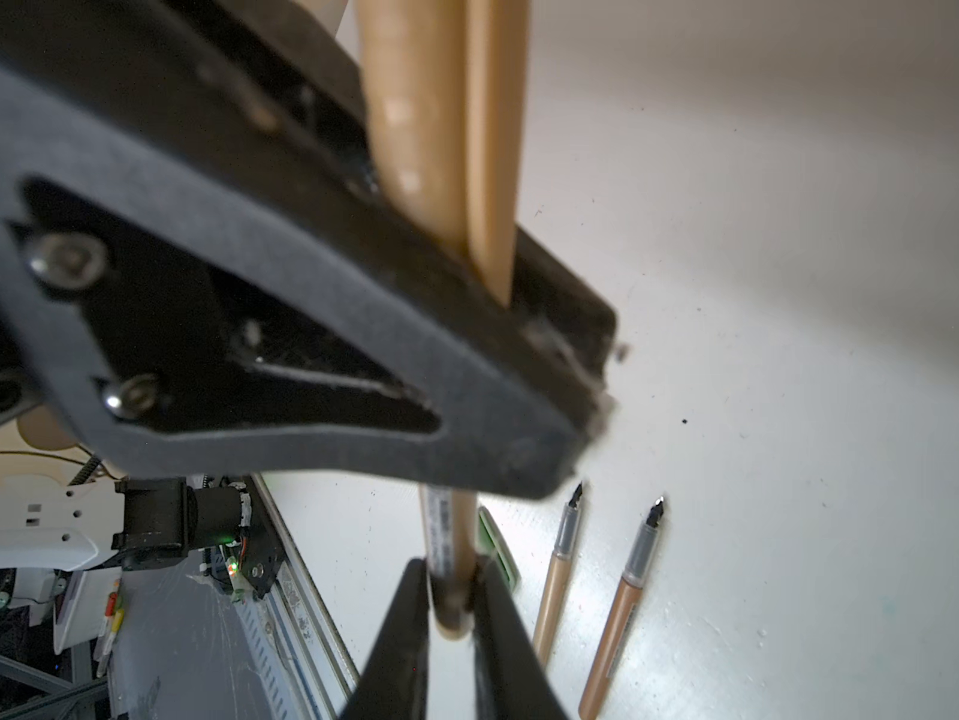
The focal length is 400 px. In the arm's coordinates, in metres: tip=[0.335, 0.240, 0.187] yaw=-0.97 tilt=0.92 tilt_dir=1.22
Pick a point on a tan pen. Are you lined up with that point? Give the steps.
Tan pen: pixel (613, 641)
Where the gripper would land if lowered vertically: (633, 505)
Offset right in the image ≈ -0.016 m
Offset up in the image ≈ -0.067 m
Image right, in the arm's axes = (cos(yaw), sin(yaw)) = (cos(-0.97), sin(-0.97)) = (0.565, -0.825)
Image up, in the arm's axes = (-sin(yaw), cos(yaw)) = (0.825, 0.565)
Move = offset right * image right + offset up * image up = -0.016 * (0.565, -0.825) + (-0.067) * (0.825, 0.565) = (-0.064, -0.025) m
Target = tip + move = (0.335, 0.240) + (-0.064, -0.025) = (0.271, 0.215) m
Distance to move = sqrt((-0.064)^2 + (-0.025)^2) = 0.069 m
Lined up (within 0.02 m)? 0.069 >= 0.02, so no
